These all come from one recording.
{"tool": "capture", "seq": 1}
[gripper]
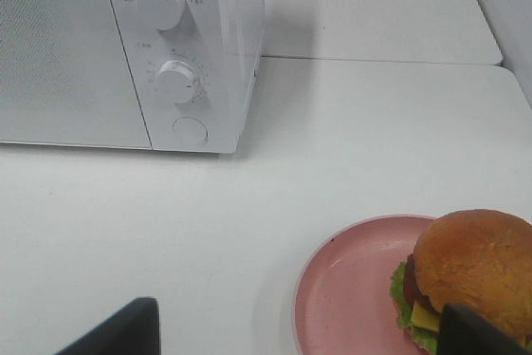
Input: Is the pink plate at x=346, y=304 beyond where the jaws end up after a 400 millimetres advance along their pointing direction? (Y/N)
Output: N
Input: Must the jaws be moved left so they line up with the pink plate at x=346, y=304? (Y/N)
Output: N
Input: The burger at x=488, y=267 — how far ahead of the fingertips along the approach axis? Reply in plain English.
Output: About 173 millimetres, forward only.
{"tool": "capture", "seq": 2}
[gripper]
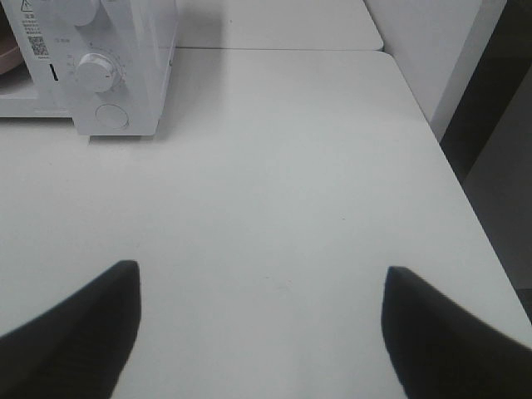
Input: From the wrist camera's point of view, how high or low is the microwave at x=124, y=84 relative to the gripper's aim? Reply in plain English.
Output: Around 13 millimetres up, I think.
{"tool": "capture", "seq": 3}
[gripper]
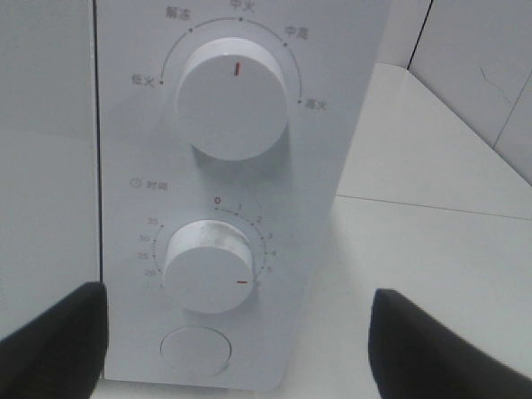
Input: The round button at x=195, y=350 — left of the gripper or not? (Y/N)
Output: Y
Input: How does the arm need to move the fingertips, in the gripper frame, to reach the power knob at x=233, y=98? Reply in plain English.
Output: Roughly 3 millimetres to the left, 51 millimetres up and 42 millimetres forward.
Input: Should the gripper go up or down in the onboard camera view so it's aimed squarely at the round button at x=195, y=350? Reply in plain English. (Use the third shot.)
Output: Down, in its own frame.
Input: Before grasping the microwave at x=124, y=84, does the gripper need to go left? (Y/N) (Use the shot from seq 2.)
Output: Y
